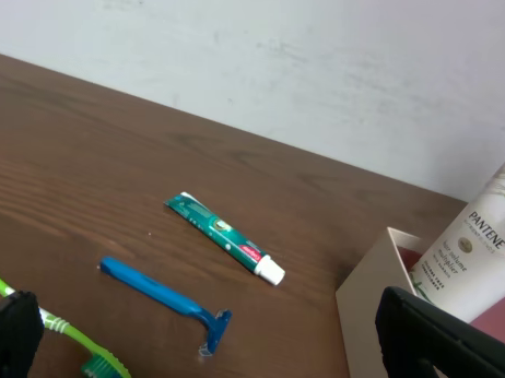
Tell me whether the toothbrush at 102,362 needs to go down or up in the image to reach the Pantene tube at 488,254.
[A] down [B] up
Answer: [B] up
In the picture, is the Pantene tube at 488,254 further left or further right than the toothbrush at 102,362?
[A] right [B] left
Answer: [A] right
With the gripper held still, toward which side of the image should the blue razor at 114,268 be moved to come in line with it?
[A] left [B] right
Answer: [B] right
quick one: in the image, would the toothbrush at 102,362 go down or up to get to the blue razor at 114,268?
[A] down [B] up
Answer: [B] up
